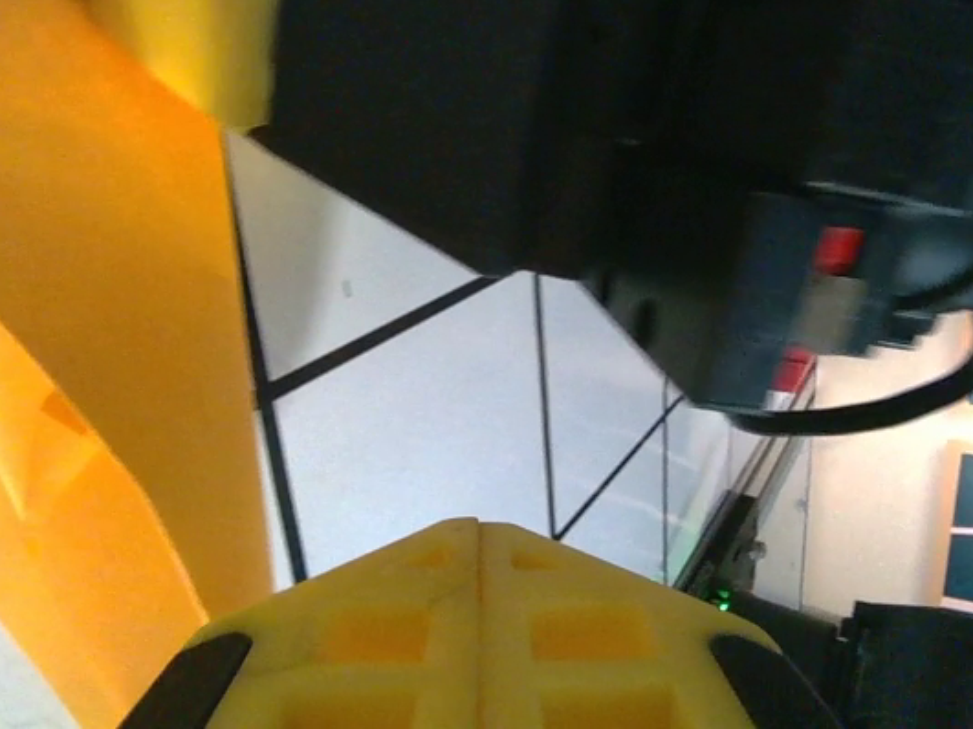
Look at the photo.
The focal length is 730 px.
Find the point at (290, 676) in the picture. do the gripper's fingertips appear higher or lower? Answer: Higher.
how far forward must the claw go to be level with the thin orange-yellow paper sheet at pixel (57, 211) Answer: Roughly 2.7 cm.
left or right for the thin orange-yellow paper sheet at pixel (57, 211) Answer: Left.
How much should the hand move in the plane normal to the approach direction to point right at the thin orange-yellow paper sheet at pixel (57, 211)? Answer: 5.9 cm to the left, then 3.8 cm up.
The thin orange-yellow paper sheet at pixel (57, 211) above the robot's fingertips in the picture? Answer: Yes.
